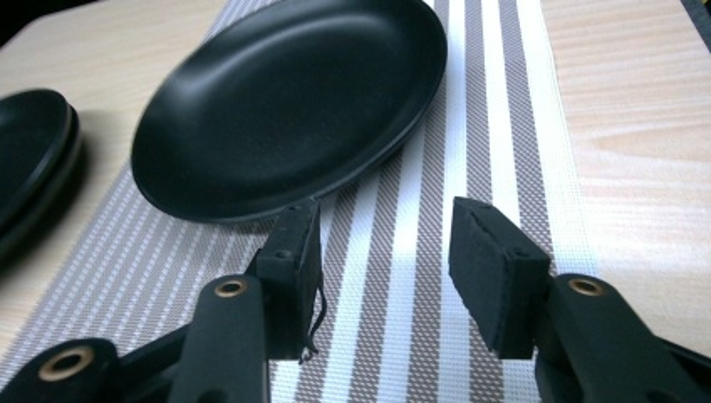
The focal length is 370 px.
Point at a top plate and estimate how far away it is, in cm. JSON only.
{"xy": [294, 99], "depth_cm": 25.3}
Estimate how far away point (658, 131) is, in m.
0.17
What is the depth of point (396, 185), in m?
0.19
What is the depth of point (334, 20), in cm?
27.9
